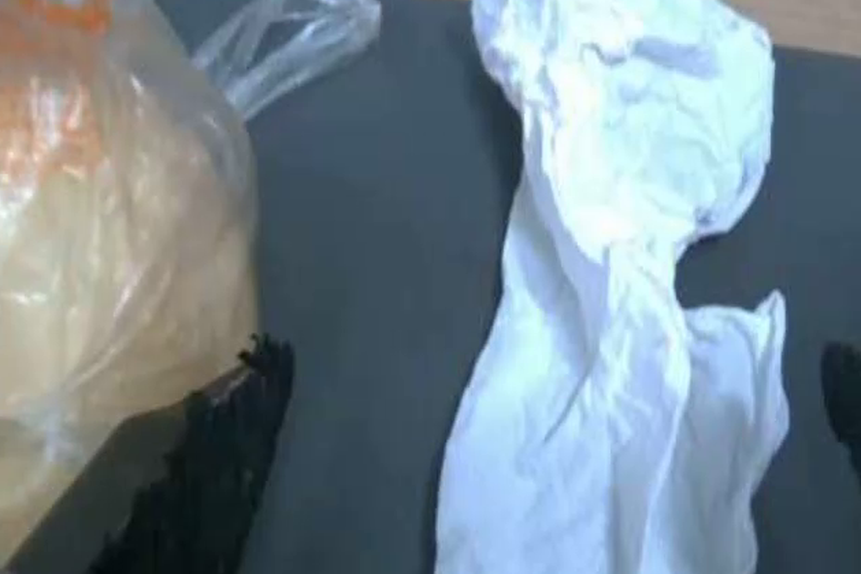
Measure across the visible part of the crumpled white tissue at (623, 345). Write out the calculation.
Real size ≈ 6.6 cm
Edge pixels: (489, 336), (781, 356)
Size in the image = √((781 - 489)² + (356 - 336)²) = 293 px
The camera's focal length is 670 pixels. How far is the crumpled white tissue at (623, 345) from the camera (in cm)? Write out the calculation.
Depth = focal length · real size / size in the image = 670 · 6.6 / 293 = 15.1 cm
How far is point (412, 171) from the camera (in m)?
0.18
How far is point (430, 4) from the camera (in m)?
0.22
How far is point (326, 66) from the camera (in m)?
0.19
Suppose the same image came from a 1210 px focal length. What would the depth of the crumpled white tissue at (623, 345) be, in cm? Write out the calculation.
Depth = focal length · real size / size in the image = 1210 · 6.6 / 293 = 27.3 cm
